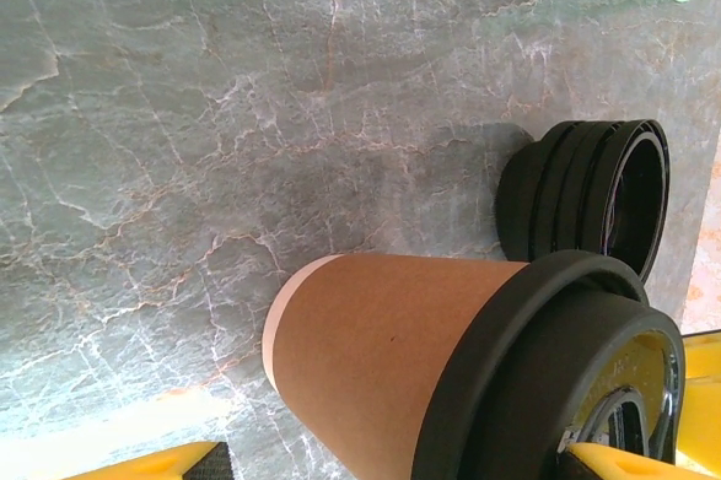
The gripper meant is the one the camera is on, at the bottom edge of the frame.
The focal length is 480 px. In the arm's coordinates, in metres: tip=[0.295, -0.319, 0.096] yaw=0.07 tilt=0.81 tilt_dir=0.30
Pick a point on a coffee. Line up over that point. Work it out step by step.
Coffee: at (393, 359)
Going straight down, the gripper lands at: (393, 464)
Gap right in the picture ~ 0.014 m
Gap up in the picture ~ 0.014 m
Picture right, in the arm's axes = (cos(yaw), sin(yaw)) = (cos(0.07), sin(0.07)) = (0.998, 0.070)
Picture up, in the arm's axes = (-sin(yaw), cos(yaw)) = (-0.070, 0.998)
Move = gap right * picture right + gap up * picture up = 0.014 * (0.998, 0.070) + 0.014 * (-0.070, 0.998) = (0.013, 0.015) m
New position = tip + move = (0.295, -0.319) + (0.013, 0.015) = (0.308, -0.304) m
Length of the move = sqrt(0.013**2 + 0.015**2) = 0.01985 m
Lined up before moving (within 0.02 m)? 0.01985 < 0.02, so yes
